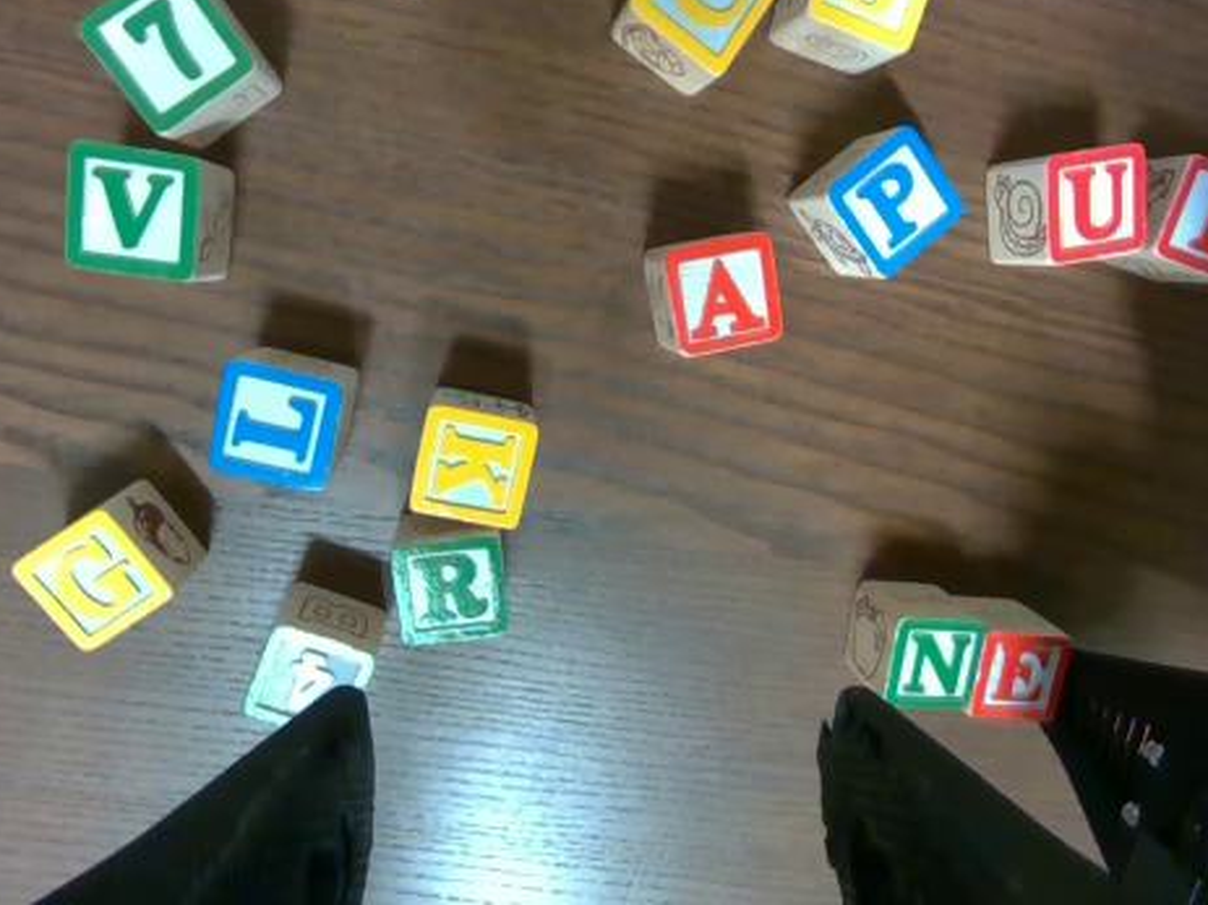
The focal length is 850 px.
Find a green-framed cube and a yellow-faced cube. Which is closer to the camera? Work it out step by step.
Green-framed cube: pixel (152, 199), depth ~ 20.4 cm
Yellow-faced cube: pixel (476, 452), depth ~ 22.7 cm
Compare the depths: 20.4 < 22.7
Answer: green-framed cube
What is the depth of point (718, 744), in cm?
29.1
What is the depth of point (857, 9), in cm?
21.6
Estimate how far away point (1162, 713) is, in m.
0.231
